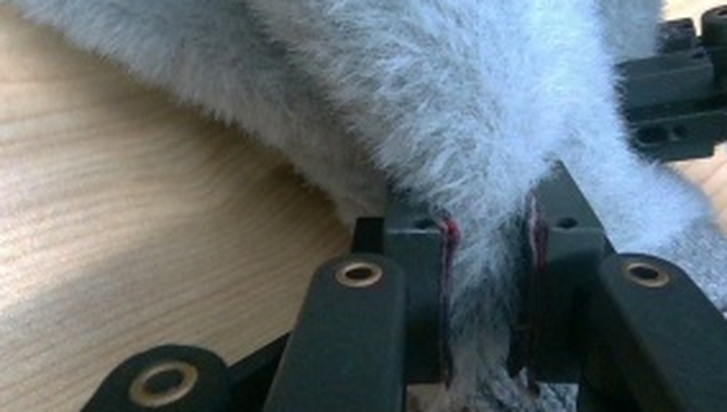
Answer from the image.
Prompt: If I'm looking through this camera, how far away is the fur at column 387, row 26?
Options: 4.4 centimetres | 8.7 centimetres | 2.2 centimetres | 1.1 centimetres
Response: 8.7 centimetres

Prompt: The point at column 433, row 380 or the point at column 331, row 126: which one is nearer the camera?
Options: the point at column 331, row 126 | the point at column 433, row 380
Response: the point at column 433, row 380

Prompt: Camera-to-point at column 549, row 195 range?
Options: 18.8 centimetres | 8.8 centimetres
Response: 8.8 centimetres

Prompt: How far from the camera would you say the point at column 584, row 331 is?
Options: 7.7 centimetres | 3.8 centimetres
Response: 7.7 centimetres

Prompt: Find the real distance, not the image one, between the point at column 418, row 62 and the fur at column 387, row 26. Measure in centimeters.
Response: 0.7 centimetres

